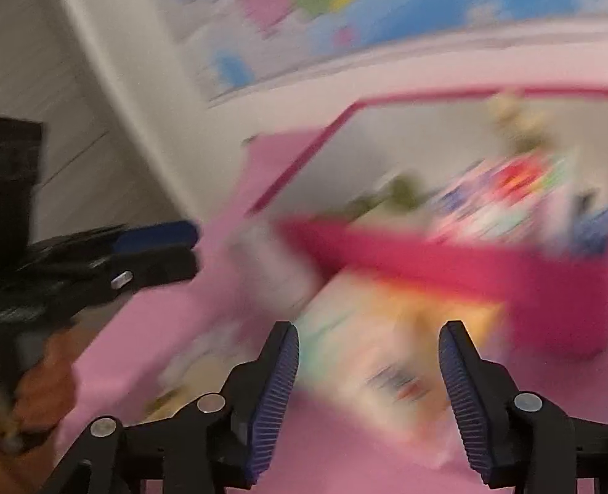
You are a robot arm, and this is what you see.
whether the spot at 521,464 is farther from the viewer than the spot at 356,113
[A] No
[B] Yes
A
Order the spot at 326,45 and the spot at 598,378 by distance to the camera: which is closest?
[A] the spot at 326,45
[B] the spot at 598,378
B
depth from camera for the spot at 504,463
[A] 3.5 cm
[B] 5.8 cm
[C] 16.6 cm
[D] 9.8 cm
B
From the camera's point of view, is the spot at 235,422 or the spot at 246,58 farther away?
[A] the spot at 235,422
[B] the spot at 246,58
B
Distance, the spot at 235,422 to the spot at 598,378?
[A] 20.4 cm
[B] 11.9 cm
[C] 4.0 cm
[D] 6.9 cm
A
what's the real distance the spot at 246,58 to the spot at 326,45
[A] 43.9 cm
[B] 20.3 cm
B
